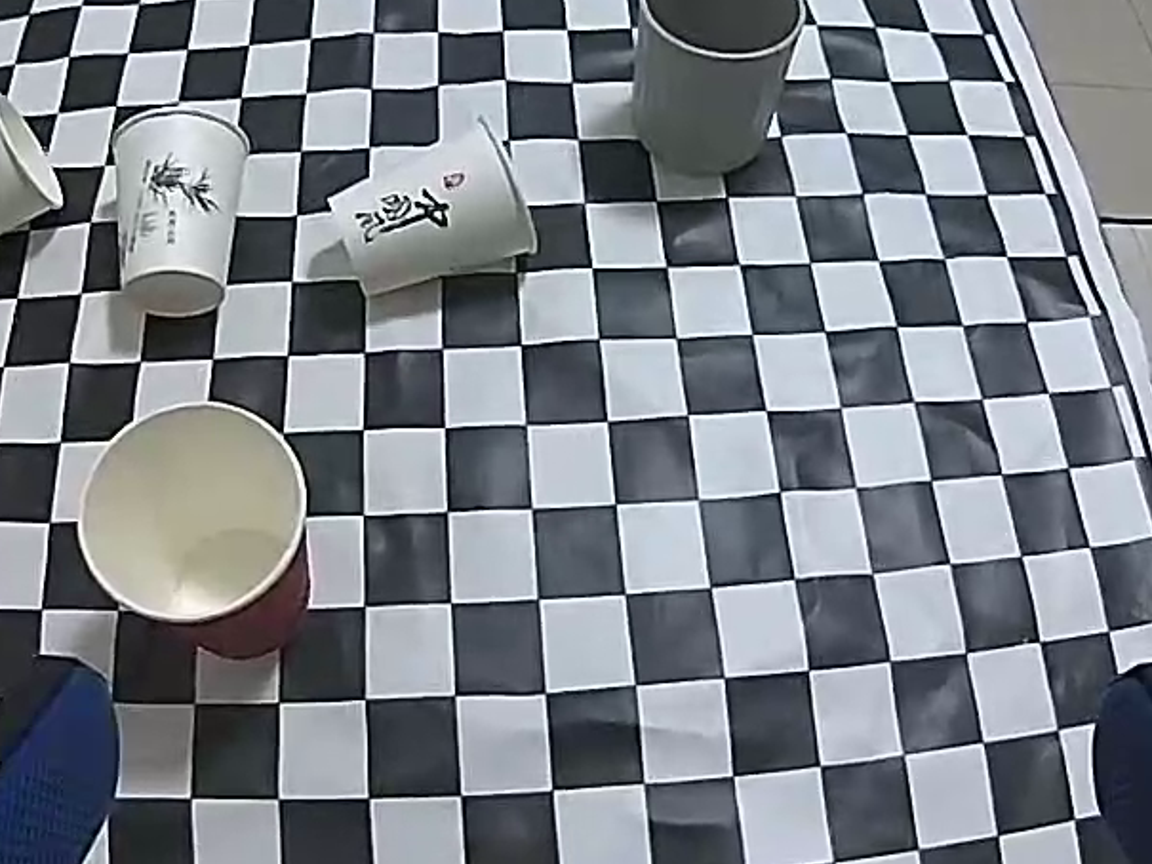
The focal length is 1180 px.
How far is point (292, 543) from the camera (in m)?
0.408
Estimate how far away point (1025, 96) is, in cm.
70.6
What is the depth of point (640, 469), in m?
0.553
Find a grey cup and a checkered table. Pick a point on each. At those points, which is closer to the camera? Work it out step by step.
Grey cup: pixel (713, 61), depth ~ 57.2 cm
Checkered table: pixel (709, 756), depth ~ 48.3 cm
Comparison: 48.3 < 57.2
Answer: checkered table
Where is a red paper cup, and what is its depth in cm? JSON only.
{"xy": [198, 531], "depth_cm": 44.1}
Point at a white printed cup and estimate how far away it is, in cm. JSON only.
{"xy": [179, 208], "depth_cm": 54.3}
